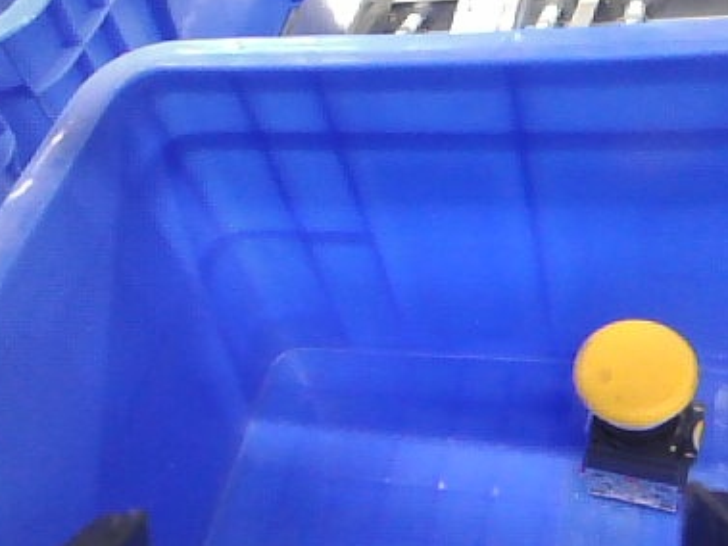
Which would the camera see as farther away: the surface at (75, 223) or the surface at (219, 264)?
=> surface at (219, 264)
Please give distance of the surface at (252, 445) from the surface at (214, 545). [inches] Number only.
=> 2
Estimate the camera's range to the surface at (256, 29). [inches] Number only.
=> 21
